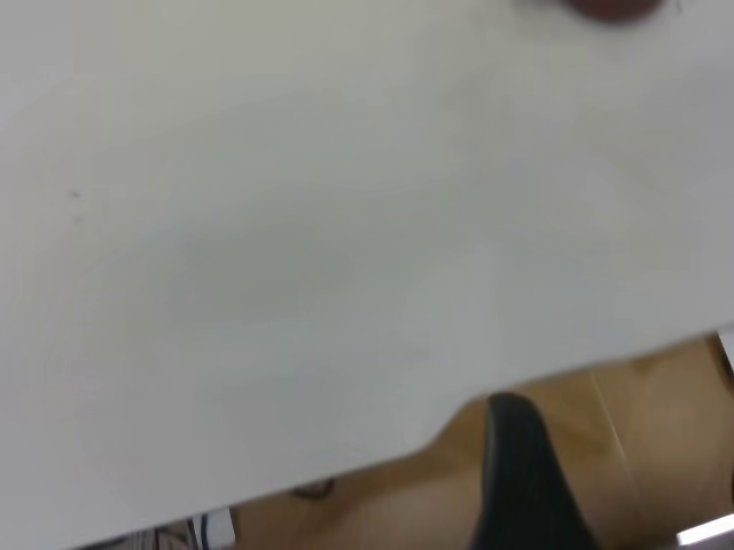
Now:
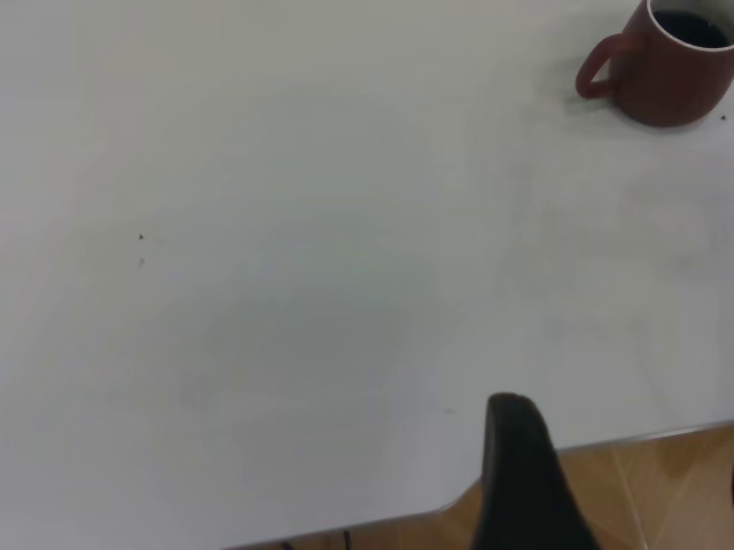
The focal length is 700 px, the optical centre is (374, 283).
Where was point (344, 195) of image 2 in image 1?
[289, 127]
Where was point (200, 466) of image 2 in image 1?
[167, 430]
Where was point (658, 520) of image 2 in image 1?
[629, 414]
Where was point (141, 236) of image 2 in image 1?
[72, 191]
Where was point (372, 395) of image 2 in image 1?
[340, 339]
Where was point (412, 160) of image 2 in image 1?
[358, 82]
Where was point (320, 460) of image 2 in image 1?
[293, 410]
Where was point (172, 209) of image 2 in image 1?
[102, 158]
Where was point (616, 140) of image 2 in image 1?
[572, 41]
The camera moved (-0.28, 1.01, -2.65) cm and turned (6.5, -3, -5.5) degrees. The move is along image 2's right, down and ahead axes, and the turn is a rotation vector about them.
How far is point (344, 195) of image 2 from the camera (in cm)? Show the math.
Match in image 1: (289, 127)
Lens distortion: small
Corrected for the turn = (289, 127) rotated by (-6.5, 3, 5.5) degrees = (338, 204)
Parallax in y = 204 - 195 = 9 px, too small to triangulate
Depth ≈ 54.3 cm
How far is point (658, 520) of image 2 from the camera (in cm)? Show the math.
Match in image 1: (629, 414)
Lens distortion: small
Corrected for the turn = (629, 414) rotated by (-6.5, 3, 5.5) degrees = (661, 529)
Parallax in y = 529 - 520 = 9 px, too small to triangulate
Depth ≈ 130.6 cm
